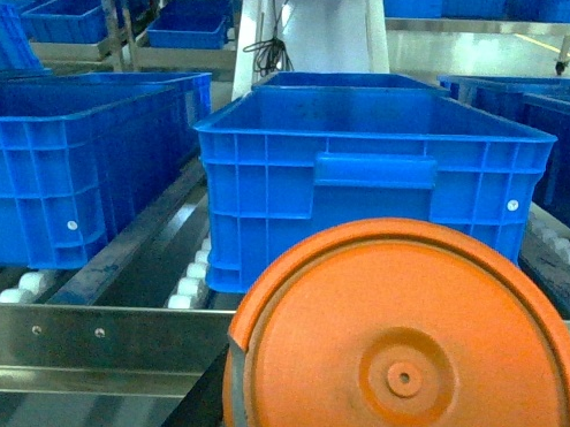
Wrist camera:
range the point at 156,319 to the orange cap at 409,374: 14.1 inches
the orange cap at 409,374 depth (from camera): 2.4 inches
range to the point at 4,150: 18.0 inches
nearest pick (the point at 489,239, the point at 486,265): the point at 486,265
